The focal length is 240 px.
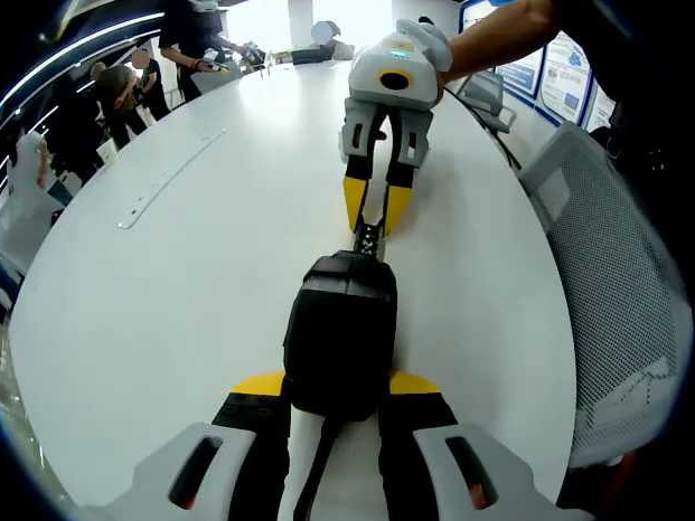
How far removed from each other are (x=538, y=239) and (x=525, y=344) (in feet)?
0.52

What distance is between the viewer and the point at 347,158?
0.679ft

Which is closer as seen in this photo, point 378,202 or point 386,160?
point 378,202

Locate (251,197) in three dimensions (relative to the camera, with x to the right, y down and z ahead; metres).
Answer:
(-0.119, -0.079, 0.268)

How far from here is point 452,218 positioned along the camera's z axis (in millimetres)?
249

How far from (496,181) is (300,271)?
32.4cm

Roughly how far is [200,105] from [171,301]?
0.94 meters

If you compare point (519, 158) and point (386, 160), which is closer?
point (386, 160)

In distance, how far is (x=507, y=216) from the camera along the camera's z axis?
0.26 m

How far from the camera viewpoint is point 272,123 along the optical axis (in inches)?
16.69

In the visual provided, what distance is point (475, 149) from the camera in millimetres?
369

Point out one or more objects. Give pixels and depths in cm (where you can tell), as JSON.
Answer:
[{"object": "case", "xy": [338, 332], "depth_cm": 8.1}, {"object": "grey mesh chair", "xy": [627, 305]}]

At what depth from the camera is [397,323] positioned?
6.99 inches

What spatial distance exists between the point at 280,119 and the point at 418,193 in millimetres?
370

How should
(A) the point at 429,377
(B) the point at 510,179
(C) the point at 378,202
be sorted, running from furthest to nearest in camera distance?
(B) the point at 510,179
(C) the point at 378,202
(A) the point at 429,377

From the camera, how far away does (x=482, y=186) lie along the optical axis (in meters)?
0.29

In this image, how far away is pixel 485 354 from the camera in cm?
15.9

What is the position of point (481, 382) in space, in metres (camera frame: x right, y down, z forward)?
(0.107, 0.096, 0.146)
